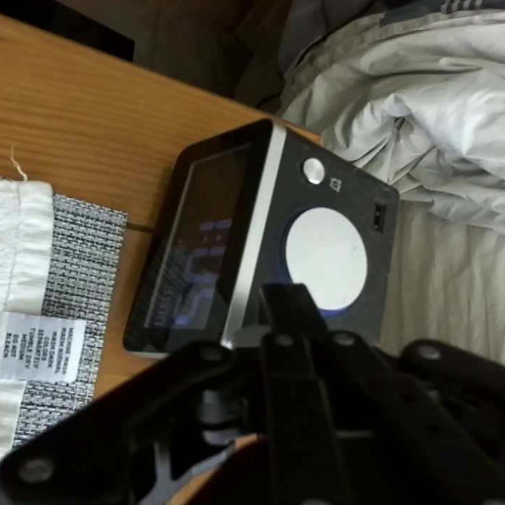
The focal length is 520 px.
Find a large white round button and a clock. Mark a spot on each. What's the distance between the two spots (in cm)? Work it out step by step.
Large white round button: pixel (325, 253), depth ≈ 19.6 cm
Clock: pixel (278, 216), depth ≈ 19.2 cm
Gap across the image ≈ 2.3 cm
Depth gap = 19.6 - 19.2 = 0.4 cm
Straight-line distance = sqrt(gap across the image^2 + depth gap^2) = sqrt(2.3^2 + 0.4^2) = 2.3 cm
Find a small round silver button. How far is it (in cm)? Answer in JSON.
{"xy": [312, 166], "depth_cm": 20.2}
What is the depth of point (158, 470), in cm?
10.3
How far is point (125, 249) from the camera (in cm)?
23.5
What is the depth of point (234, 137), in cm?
21.6
